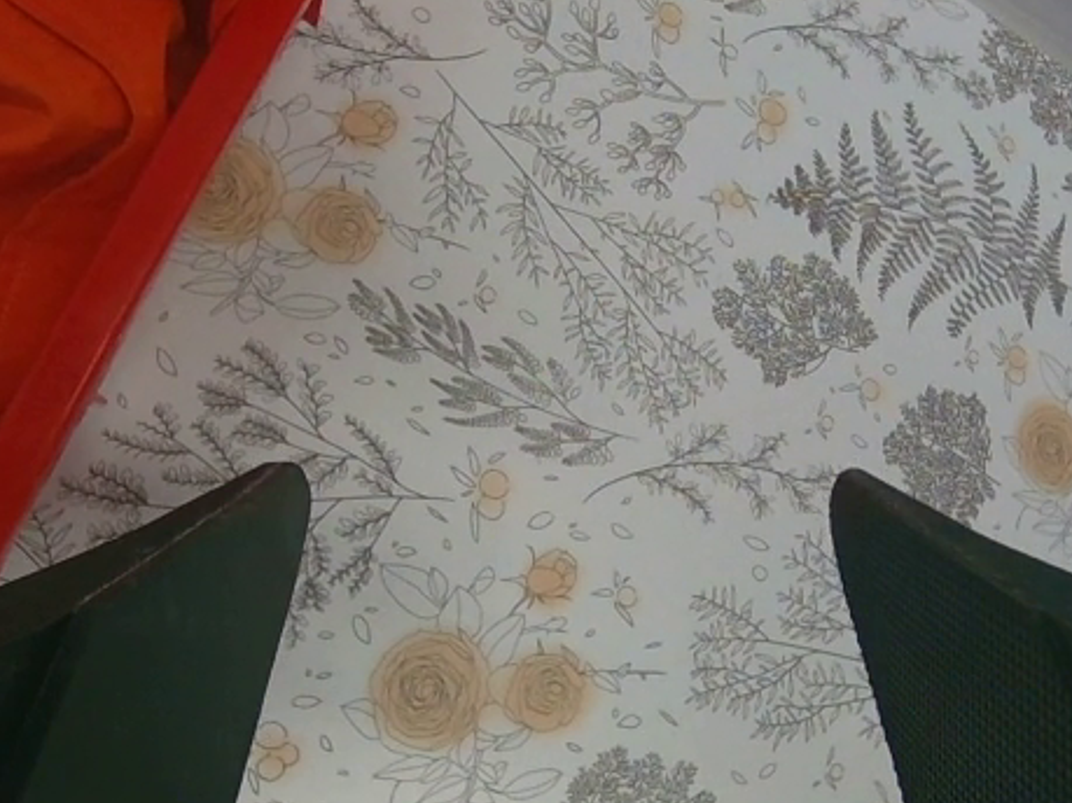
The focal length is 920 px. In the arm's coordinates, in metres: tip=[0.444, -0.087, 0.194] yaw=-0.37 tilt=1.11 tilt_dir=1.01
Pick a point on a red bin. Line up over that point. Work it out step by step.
Red bin: at (169, 185)
Where the gripper would land: (381, 523)
Gap right in the picture: about -0.070 m
Gap up in the picture: about 0.079 m
Picture right, in the arm's axes = (cos(yaw), sin(yaw)) = (cos(-0.37), sin(-0.37)) = (0.932, -0.362)
Picture up, in the arm's axes = (-sin(yaw), cos(yaw)) = (0.362, 0.932)
Move = gap right * picture right + gap up * picture up = -0.070 * (0.932, -0.362) + 0.079 * (0.362, 0.932) = (-0.037, 0.099) m
Target = tip + move = (0.444, -0.087) + (-0.037, 0.099) = (0.407, 0.012) m
Length of the move = sqrt((-0.037)^2 + 0.099^2) = 0.106 m
Lined up before moving (within 0.02 m)? 0.106 >= 0.02, so no
